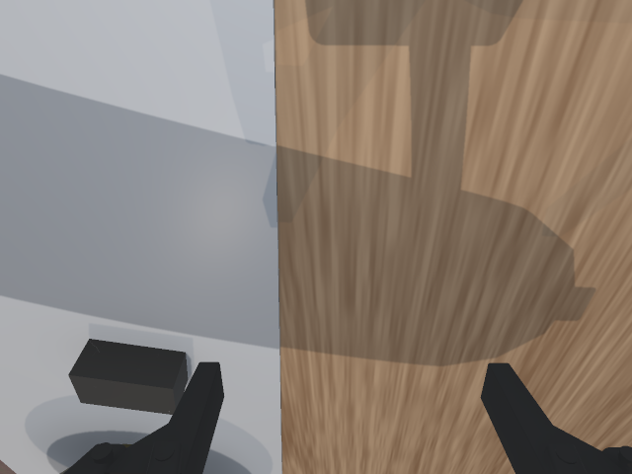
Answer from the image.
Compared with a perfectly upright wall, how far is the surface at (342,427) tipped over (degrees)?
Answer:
90
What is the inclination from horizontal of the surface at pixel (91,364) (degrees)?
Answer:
90
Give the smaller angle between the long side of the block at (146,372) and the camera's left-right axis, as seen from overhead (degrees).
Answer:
9
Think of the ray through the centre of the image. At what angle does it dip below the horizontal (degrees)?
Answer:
49
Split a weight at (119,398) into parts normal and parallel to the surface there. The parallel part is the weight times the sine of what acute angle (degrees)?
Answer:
0
